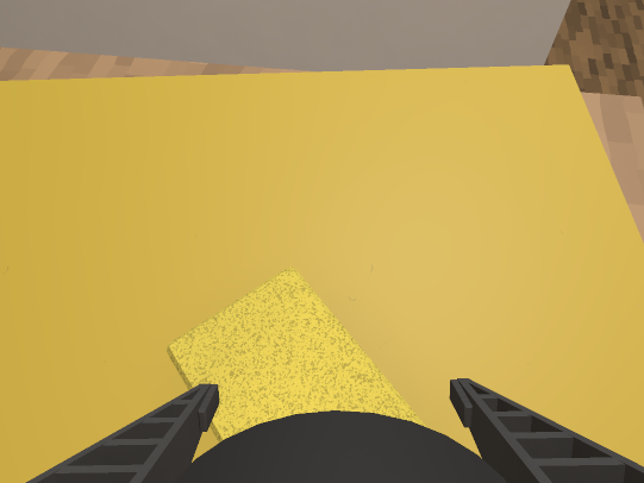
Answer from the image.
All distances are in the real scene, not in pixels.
Operator: If I drew a straight line from the spot at pixel <136, 136> to the spot at pixel <323, 148>, how long would it be? No need to be exact.
Robot: From the spot at pixel <136, 136> to the spot at pixel <323, 148> it is 0.13 metres.
Operator: Compute the depth of the sponge near <281, 359> in camera coordinates. No need to be exact.
Robot: Along the camera's viewing axis, the sponge near <281, 359> is 0.18 metres out.
Operator: What is the distance between the camera and the spot at pixel <51, 202>? No need to be exact.
Robot: The camera is separated from the spot at pixel <51, 202> by 0.28 metres.
Operator: Camera distance of the spot at pixel <539, 30>? No need to be exact.
Robot: The distance between the lens and the spot at pixel <539, 30> is 0.56 metres.
Operator: What's the camera's distance to the spot at pixel <323, 148>? No need to be exact.
Robot: The camera's distance to the spot at pixel <323, 148> comes out to 0.30 metres.
Operator: Give me the range from the camera to the spot at pixel <114, 13>. No need to be exact.
Robot: Along the camera's viewing axis, the spot at pixel <114, 13> is 0.64 metres out.
Operator: What distance is the spot at pixel <304, 327> from the camera at? No need to be exact.
Robot: From the lens, the spot at pixel <304, 327> is about 0.19 metres away.
